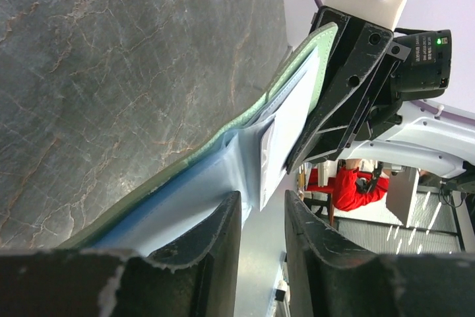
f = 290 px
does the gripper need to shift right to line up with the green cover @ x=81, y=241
No.
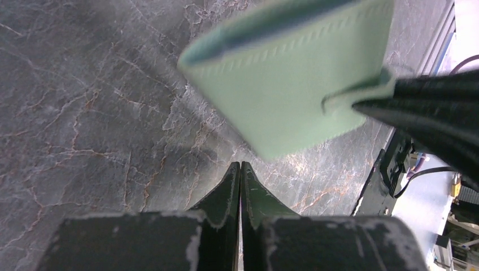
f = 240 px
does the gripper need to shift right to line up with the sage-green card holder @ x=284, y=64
Yes.
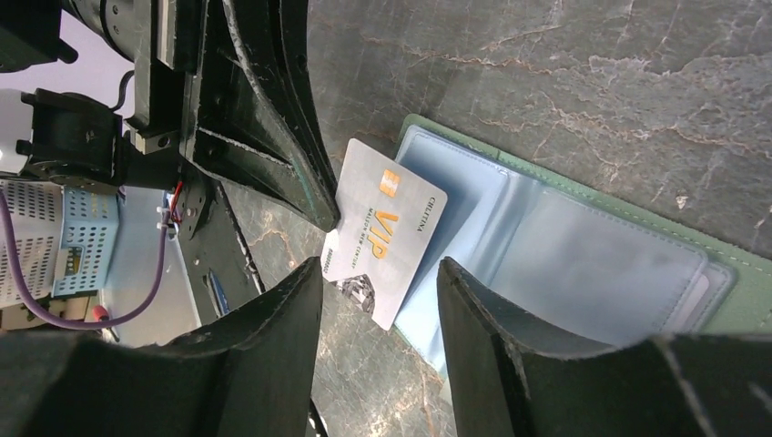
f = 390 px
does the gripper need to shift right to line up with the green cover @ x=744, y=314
Yes.
